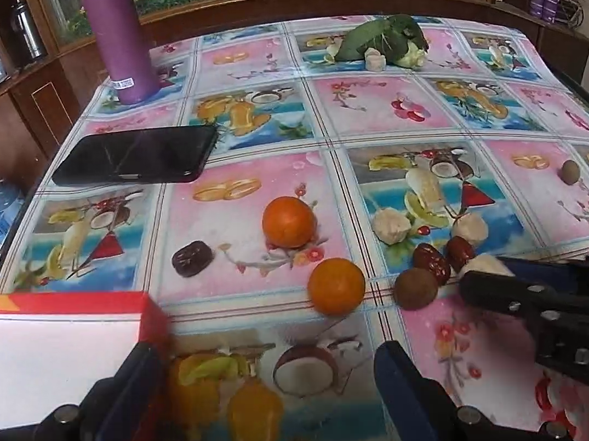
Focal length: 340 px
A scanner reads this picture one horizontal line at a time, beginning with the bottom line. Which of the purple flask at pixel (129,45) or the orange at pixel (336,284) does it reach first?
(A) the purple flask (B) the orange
(B) the orange
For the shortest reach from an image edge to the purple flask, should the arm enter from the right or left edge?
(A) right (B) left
(B) left
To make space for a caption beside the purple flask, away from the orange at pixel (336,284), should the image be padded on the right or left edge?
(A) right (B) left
(B) left
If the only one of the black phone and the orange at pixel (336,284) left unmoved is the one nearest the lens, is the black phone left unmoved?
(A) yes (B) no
(B) no
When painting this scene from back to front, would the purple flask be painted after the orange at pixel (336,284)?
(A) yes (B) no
(B) no
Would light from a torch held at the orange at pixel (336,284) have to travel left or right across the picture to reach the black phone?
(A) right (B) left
(B) left
